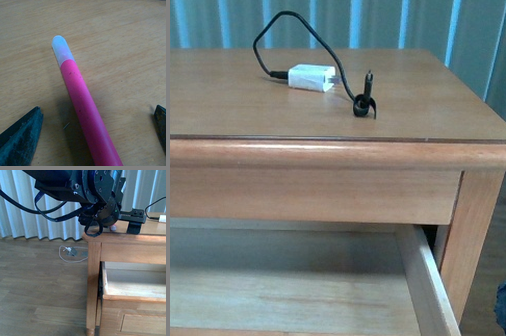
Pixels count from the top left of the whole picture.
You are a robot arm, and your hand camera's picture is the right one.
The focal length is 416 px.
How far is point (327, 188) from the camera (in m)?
0.385
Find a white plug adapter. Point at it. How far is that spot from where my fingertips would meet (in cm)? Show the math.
Where the fingertips would meet: pixel (320, 293), depth ~ 10.0 cm
White plug adapter: pixel (310, 77), depth ~ 47.5 cm
Ahead = object depth - fingertip depth = 47.5 - 10.0 = 37.5 cm
Right of the fingertips ~ 1.8 cm
Down from the fingertips ~ -16.4 cm
Distance = sqrt(ahead**2 + right**2 + down**2) = sqrt(37.5**2 + 1.8**2 + (-16.4)**2) = 41.0 cm
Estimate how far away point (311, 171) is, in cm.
37.5
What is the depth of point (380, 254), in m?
0.529
